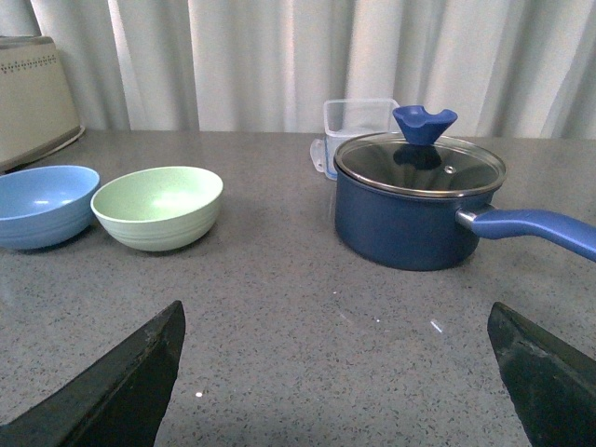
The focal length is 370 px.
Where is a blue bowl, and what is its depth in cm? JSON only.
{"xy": [44, 200], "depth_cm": 45.7}
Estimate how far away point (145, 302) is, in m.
0.332
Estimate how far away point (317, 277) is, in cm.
36.2
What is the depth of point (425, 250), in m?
0.352
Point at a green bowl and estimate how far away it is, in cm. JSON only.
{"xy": [158, 209], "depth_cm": 45.4}
